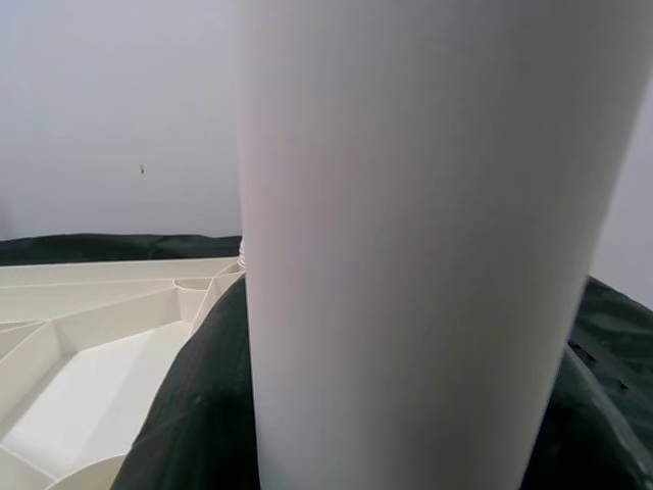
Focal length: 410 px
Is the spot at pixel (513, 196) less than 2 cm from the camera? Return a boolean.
false
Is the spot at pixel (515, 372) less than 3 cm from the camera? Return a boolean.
false
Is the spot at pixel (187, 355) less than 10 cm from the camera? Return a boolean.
true
